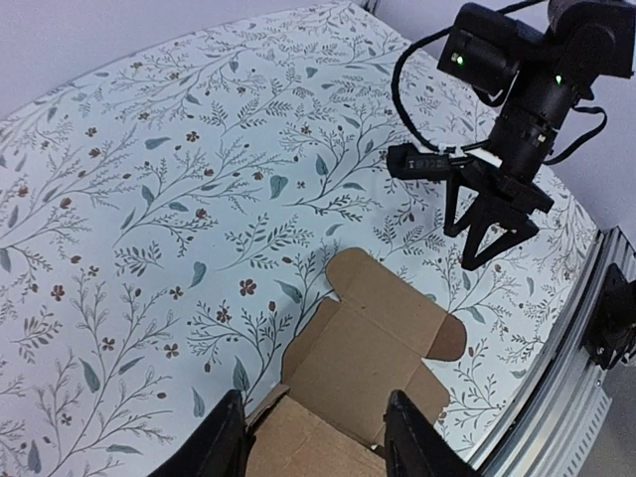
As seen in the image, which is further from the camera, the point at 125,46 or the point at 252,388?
the point at 125,46

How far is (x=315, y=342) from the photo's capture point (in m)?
0.300

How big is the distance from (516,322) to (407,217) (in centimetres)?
18.8

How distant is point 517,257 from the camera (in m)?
0.396

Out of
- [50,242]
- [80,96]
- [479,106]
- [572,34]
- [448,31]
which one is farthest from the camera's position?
[479,106]

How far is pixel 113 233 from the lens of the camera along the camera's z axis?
30.9cm

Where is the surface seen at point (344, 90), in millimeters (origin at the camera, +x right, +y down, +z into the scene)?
(44, -212, 475)

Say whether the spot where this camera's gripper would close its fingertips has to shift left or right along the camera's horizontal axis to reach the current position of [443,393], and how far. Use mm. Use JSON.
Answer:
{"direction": "right", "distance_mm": 126}

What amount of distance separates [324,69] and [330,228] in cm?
28.5

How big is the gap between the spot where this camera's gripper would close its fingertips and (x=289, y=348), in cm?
20.3

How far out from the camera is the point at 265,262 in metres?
0.329

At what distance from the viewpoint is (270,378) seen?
0.280m

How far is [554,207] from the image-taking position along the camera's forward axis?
1.519 feet

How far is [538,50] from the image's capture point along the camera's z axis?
19.7 centimetres

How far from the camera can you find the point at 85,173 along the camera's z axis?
1.090 feet

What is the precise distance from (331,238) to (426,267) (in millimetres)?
112

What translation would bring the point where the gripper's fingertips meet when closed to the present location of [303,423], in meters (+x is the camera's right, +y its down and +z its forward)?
(-0.007, 0.057, 0.081)

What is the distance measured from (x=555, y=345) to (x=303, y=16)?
69.5 centimetres

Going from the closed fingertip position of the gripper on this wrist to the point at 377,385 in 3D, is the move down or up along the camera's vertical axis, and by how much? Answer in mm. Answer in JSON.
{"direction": "down", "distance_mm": 89}

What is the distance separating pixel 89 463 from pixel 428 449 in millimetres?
309

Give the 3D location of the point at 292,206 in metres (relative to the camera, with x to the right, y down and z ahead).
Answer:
(-0.024, -0.029, 0.364)

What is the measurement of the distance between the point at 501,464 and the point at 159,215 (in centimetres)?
45.7

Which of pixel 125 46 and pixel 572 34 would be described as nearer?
pixel 572 34

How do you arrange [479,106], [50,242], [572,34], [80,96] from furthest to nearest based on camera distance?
[479,106], [80,96], [50,242], [572,34]

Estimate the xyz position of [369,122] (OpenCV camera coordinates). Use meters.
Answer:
(0.075, -0.154, 0.451)

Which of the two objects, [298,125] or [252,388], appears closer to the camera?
[252,388]

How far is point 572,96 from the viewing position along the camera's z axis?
21.2 centimetres
